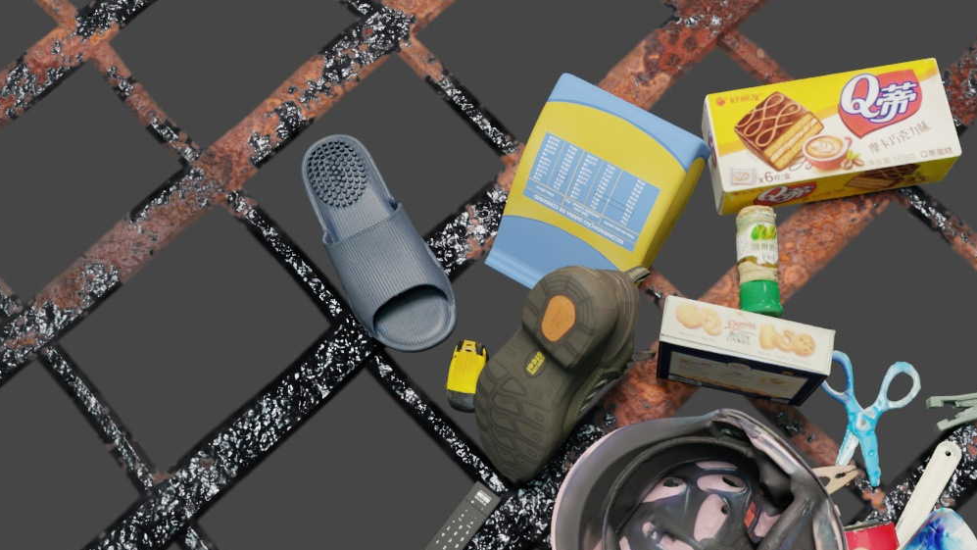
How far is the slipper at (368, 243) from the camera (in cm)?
90.0
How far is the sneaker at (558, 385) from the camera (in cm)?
82.7
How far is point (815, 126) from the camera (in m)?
0.867
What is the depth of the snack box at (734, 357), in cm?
80.8
